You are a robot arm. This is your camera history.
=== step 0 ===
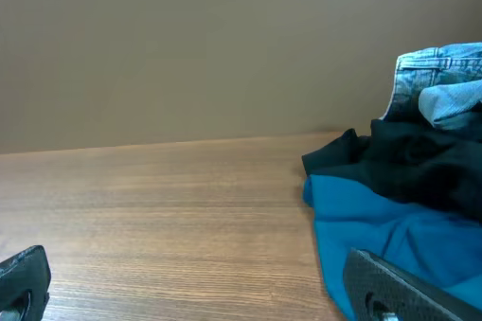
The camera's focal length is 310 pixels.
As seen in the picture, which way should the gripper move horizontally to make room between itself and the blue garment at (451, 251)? left
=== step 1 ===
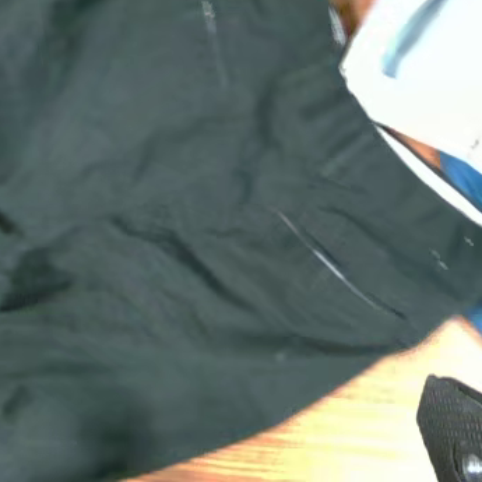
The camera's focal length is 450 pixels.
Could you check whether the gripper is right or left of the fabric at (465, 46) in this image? left
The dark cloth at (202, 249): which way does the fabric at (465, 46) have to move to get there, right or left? left
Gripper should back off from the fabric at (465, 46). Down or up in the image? down
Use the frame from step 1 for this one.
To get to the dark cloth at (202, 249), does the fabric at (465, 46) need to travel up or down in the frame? down
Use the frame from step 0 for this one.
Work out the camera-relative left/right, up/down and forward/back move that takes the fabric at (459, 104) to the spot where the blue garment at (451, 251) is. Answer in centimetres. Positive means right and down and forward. (-4.2, 13.6, -4.1)
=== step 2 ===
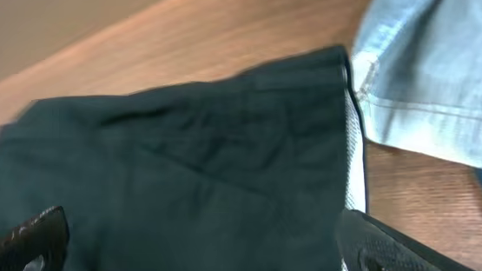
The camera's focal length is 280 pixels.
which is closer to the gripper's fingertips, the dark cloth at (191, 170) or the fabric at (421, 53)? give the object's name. dark cloth
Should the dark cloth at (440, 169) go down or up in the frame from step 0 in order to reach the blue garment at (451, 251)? down
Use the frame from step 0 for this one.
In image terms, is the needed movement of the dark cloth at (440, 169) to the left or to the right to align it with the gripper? left
